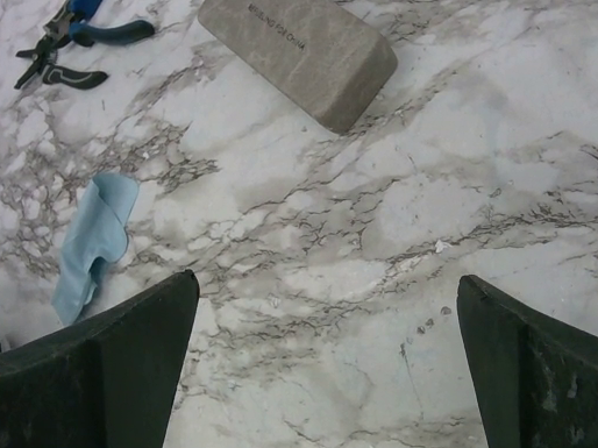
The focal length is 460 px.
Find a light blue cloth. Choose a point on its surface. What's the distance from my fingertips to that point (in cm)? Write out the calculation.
Where the fingertips would meet: at (324, 286), depth ≈ 14.9 cm
Light blue cloth: at (94, 243), depth ≈ 40.5 cm
Forward = object depth - fingertip depth = 40.5 - 14.9 = 25.6 cm
Right of the fingertips ≈ -21.5 cm
Down from the fingertips ≈ -0.4 cm
Distance = sqrt(forward^2 + right^2 + down^2) = sqrt(25.6^2 + (-21.5)^2 + (-0.4)^2) = 33.4 cm
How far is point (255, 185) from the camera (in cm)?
34.3
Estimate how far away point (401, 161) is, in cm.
29.1
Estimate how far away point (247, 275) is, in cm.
33.4
